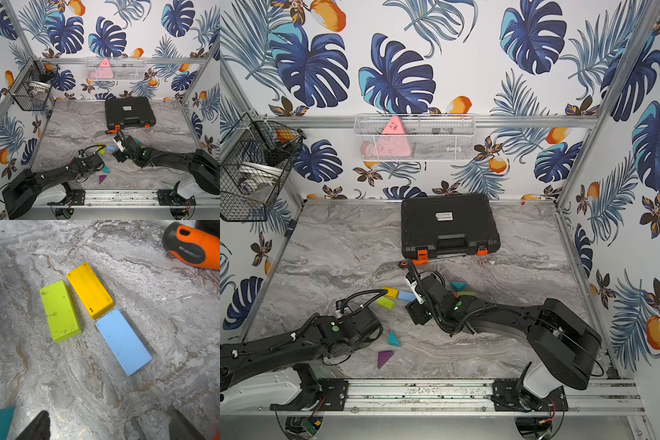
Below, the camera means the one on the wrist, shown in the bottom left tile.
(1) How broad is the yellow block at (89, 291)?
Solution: approximately 2.9 cm
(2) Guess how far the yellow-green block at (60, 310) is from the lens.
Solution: approximately 18.3 cm
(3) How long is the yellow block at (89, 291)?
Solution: approximately 6.1 cm
